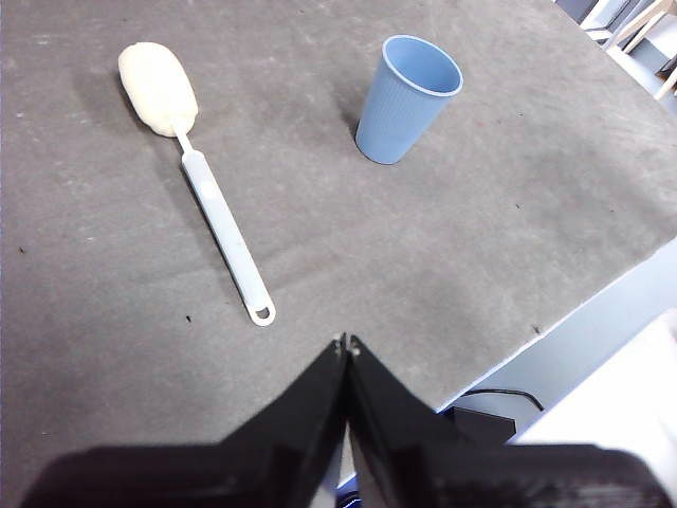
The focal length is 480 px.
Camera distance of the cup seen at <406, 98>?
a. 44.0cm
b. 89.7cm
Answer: a. 44.0cm
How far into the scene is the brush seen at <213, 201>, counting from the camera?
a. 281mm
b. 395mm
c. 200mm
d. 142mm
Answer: b. 395mm
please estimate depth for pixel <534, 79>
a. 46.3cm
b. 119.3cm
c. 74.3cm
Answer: c. 74.3cm
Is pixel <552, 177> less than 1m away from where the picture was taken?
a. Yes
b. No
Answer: a. Yes
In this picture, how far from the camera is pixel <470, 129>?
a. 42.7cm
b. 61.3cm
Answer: b. 61.3cm
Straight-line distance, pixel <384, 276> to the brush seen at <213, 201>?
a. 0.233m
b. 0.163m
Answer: b. 0.163m
